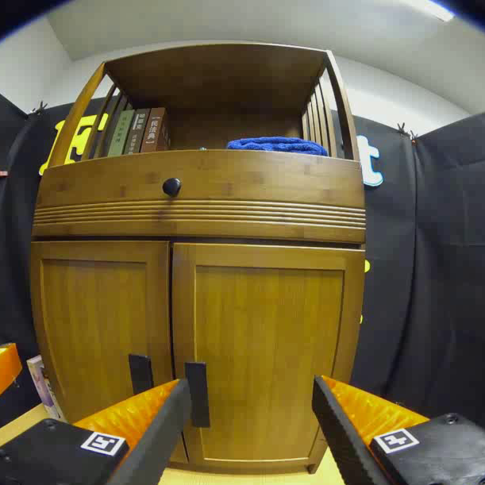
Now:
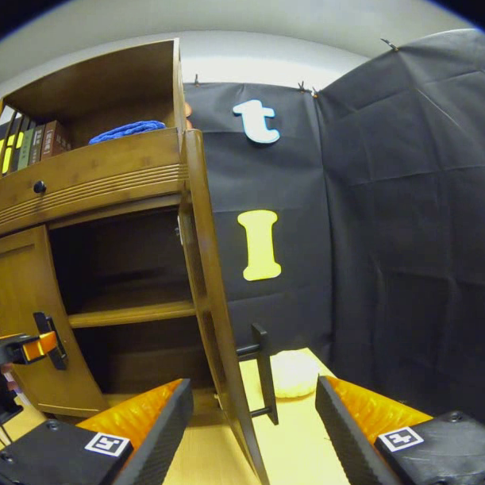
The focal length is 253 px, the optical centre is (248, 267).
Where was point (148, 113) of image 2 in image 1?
[264, 128]
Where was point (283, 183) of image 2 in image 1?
[378, 232]
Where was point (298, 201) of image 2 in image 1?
[389, 252]
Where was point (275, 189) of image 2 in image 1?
[371, 235]
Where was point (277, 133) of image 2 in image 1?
[380, 177]
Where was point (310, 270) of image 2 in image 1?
[386, 323]
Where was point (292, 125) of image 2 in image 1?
[392, 170]
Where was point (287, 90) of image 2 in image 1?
[388, 130]
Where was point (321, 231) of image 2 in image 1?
[403, 284]
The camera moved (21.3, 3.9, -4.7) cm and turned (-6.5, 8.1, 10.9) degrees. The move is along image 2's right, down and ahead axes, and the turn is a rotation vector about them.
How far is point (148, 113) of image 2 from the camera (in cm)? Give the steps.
Match in image 1: (264, 128)
Lens distortion: too large to triangulate
Estimated depth ~ 69.6 cm
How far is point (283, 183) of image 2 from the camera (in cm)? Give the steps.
Match in image 1: (378, 232)
Lens distortion: too large to triangulate
Estimated depth ~ 104.2 cm
